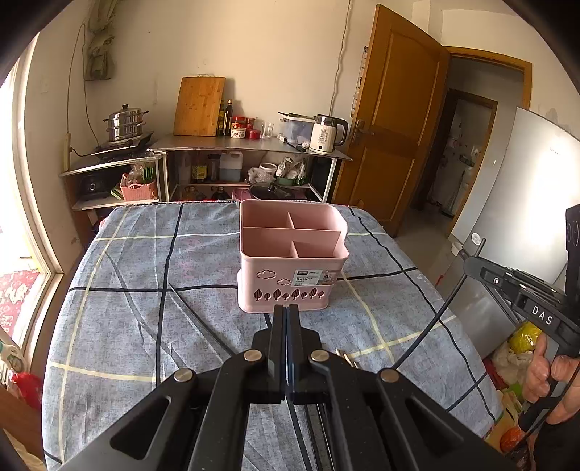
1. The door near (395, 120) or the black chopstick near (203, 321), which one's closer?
black chopstick
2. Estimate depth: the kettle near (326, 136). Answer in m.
1.165
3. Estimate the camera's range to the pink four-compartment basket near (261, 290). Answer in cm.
31.2
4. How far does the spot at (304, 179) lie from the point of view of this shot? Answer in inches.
64.8
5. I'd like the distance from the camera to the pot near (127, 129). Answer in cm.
90.1
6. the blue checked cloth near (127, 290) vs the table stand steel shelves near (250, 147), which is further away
table stand steel shelves
